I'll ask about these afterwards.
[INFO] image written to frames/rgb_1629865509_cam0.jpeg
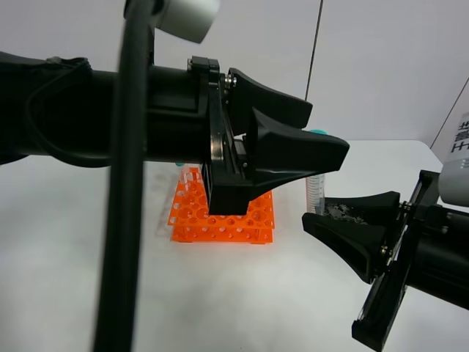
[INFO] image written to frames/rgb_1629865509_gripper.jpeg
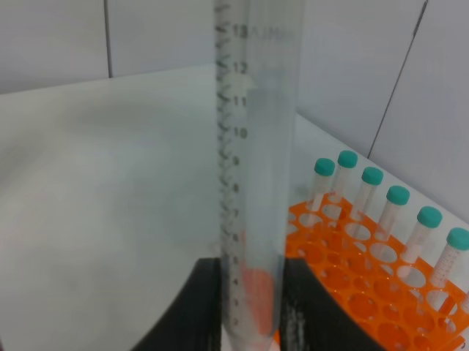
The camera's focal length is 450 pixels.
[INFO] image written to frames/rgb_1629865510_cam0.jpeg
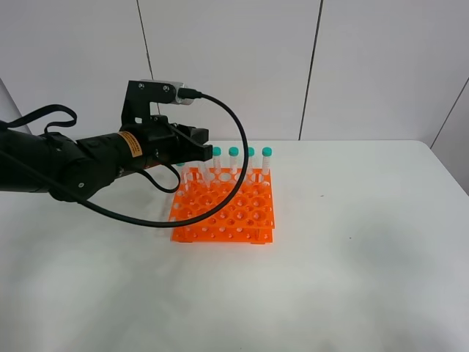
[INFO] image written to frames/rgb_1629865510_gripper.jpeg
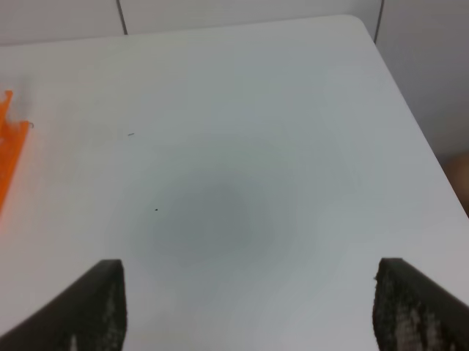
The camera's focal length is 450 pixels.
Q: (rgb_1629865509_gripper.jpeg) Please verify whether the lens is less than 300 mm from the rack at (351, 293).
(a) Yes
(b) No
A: b
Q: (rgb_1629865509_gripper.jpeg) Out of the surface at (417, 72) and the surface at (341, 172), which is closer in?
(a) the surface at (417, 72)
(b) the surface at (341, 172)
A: b
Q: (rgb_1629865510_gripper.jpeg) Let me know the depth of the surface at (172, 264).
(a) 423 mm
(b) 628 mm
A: a
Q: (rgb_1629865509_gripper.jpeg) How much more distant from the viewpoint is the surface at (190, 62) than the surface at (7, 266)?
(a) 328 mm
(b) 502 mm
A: b
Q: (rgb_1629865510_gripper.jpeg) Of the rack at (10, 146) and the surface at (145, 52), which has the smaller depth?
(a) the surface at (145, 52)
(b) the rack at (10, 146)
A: b
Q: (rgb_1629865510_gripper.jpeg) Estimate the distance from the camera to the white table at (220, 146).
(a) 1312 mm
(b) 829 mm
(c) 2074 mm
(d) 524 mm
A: d
